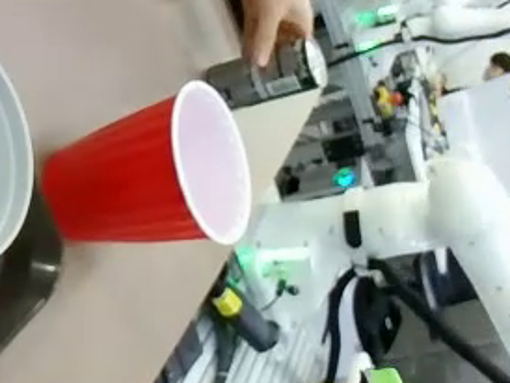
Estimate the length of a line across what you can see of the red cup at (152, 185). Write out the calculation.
Physical size ≈ 7.9 cm
Edges: (119, 120), (181, 241)
Size in pixels = √((181 − 119)² + (241 − 120)²) = 136 px
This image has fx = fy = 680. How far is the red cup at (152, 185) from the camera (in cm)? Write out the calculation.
Distance = focal length × physical size ÷ size in pixels = 680 × 7.9 ÷ 136 = 39.5 cm
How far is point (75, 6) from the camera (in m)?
0.492
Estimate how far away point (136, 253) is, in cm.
49.4
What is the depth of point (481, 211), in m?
0.845
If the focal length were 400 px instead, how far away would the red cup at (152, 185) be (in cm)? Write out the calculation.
Distance = focal length × physical size ÷ size in pixels = 400 × 7.9 ÷ 136 = 23.2 cm
